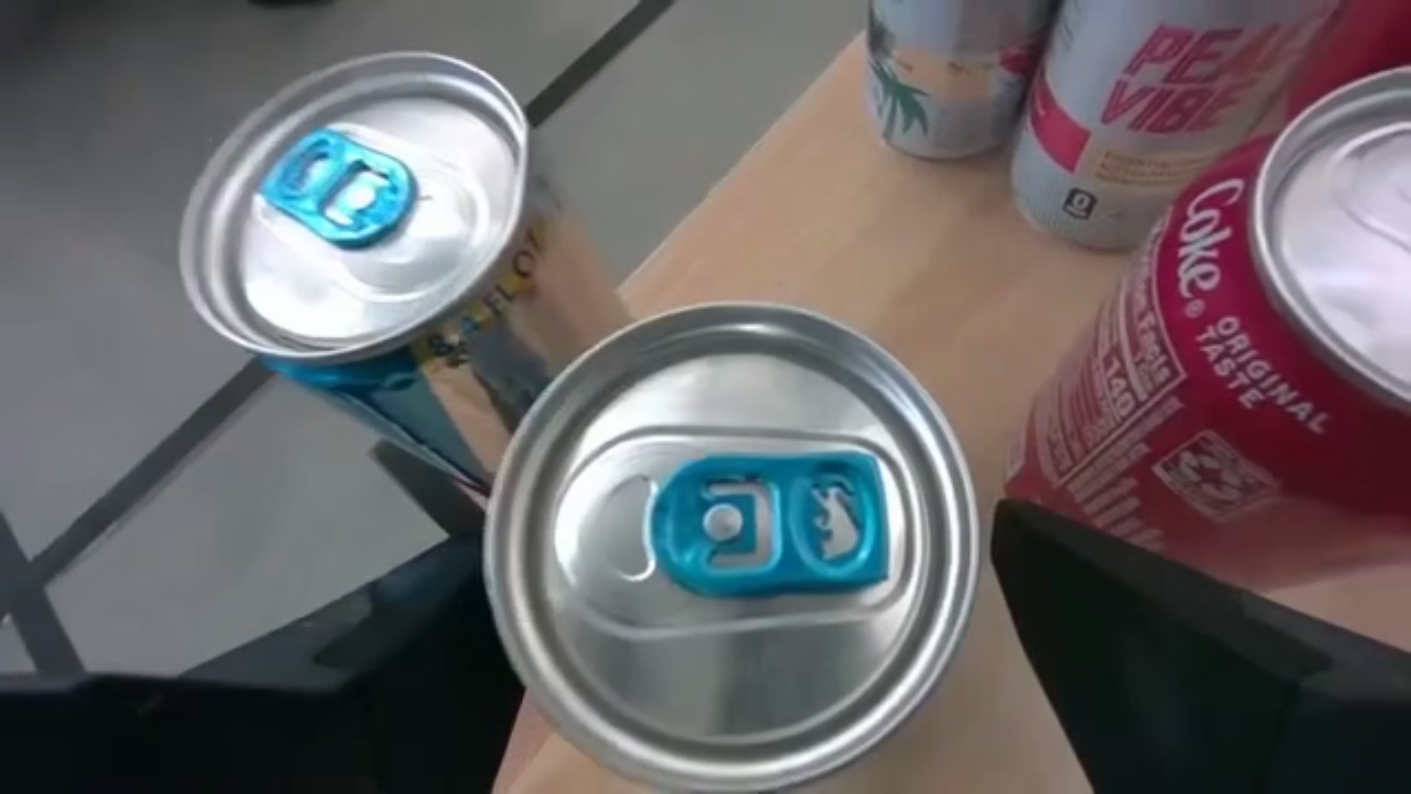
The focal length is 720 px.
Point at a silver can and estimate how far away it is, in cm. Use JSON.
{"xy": [733, 532], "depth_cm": 7.9}
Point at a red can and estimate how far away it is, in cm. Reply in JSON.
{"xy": [1213, 442], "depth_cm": 10.4}
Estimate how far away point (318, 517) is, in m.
1.36
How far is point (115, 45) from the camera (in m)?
1.96
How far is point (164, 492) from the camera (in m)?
1.43
